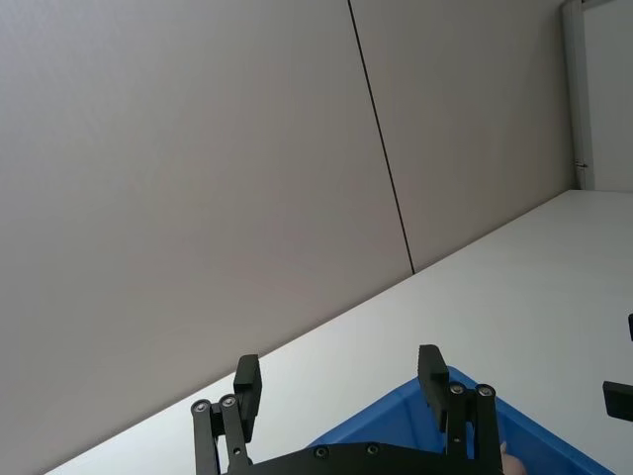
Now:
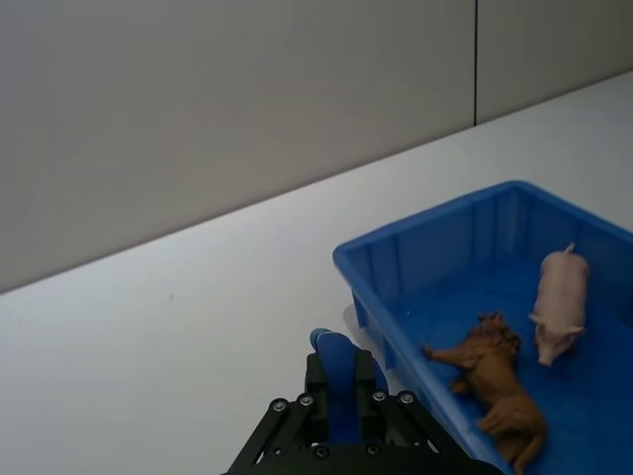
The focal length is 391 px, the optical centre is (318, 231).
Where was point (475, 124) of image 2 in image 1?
[413, 272]
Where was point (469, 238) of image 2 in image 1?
[409, 435]
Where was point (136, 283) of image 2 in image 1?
out of view
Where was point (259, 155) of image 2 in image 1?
[202, 340]
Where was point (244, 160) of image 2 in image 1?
[187, 348]
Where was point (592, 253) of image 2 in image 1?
[525, 455]
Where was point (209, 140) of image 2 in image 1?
[148, 335]
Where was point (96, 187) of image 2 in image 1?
[22, 406]
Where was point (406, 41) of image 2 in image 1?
[333, 214]
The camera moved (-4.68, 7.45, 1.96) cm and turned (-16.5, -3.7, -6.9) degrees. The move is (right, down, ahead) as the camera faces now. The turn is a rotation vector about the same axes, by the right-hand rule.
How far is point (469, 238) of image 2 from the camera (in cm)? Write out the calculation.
Match in image 1: (409, 435)
Lens distortion: small
Without the rotation = (409, 435) rotated by (16.5, 3.7, 6.9) degrees = (409, 319)
Shift in y = 319 − 238 = 81 px
Pixels from centre = 319 − 231 = 88 px
Depth = (focal length × move down − pixels from centre × move ahead) ÷ shift = (391 × 7.45 − 88 × 1.96) ÷ 81 = (2912.95 − 172.48) ÷ 81 = 2740.47 ÷ 81 = 33.8 cm
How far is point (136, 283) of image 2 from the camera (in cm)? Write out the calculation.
Match in image 1: out of view, so can't triangulate
Depth ≈ 42.2 cm
